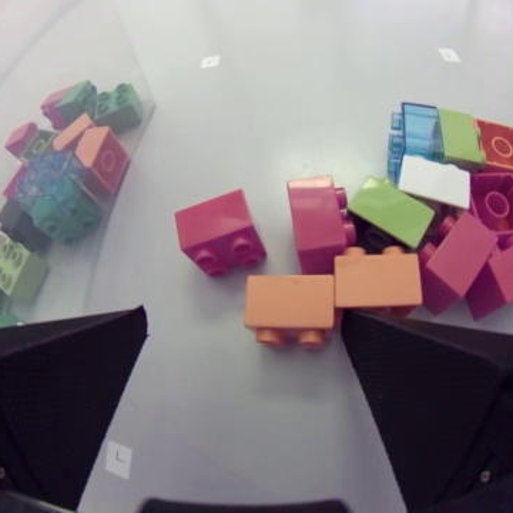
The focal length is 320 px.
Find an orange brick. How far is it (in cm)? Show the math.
Pixel: (289, 308)
Endpoints: (244, 309), (334, 309)
Size in pixels = 334 - 244 = 90 px
Real size: about 3.1 cm
Depth = focal length * real size / size in pixels = 320 * 3.1 / 90 = 11.0 cm
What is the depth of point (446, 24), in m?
0.205
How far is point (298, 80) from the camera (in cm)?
20.4
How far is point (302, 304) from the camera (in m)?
0.108
